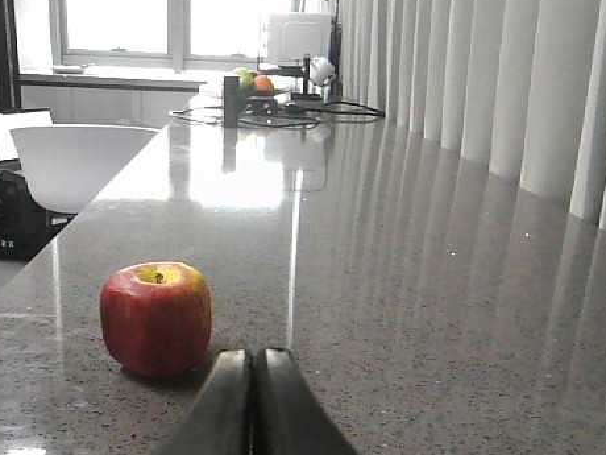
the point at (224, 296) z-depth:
0.569 metres
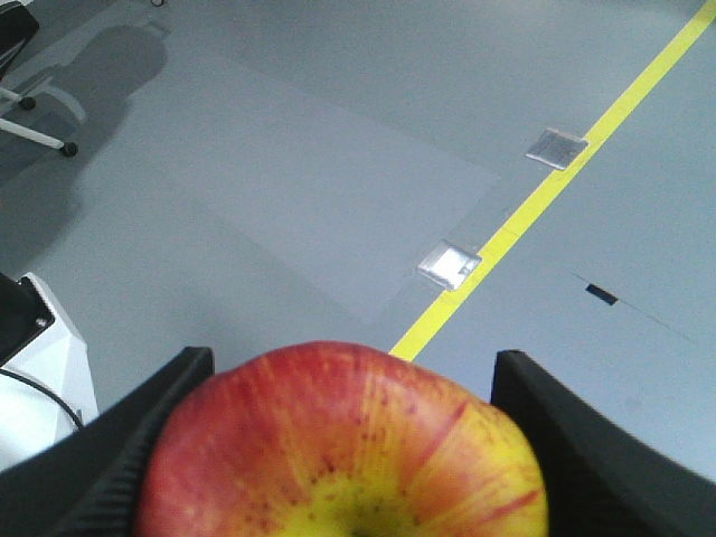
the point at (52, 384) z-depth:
0.518 metres
